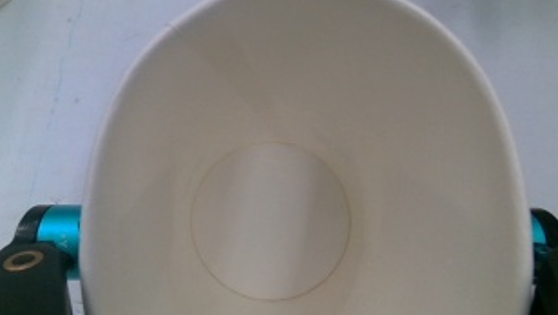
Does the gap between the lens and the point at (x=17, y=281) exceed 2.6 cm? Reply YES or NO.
YES
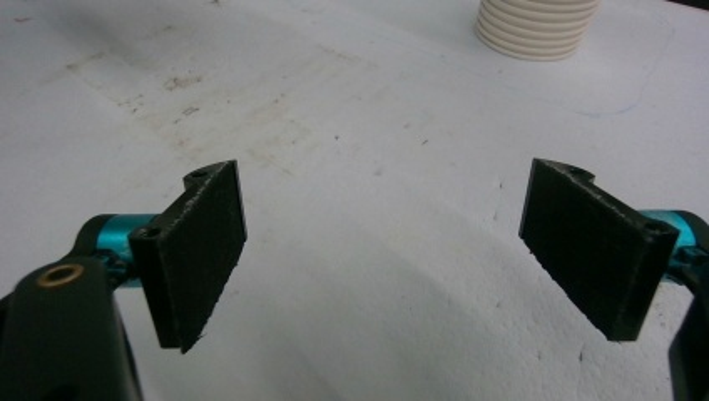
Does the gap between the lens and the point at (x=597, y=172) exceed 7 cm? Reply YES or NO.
YES
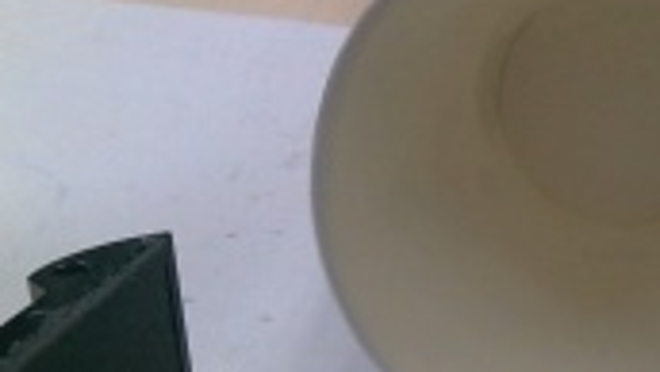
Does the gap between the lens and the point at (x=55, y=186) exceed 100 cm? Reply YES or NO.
NO
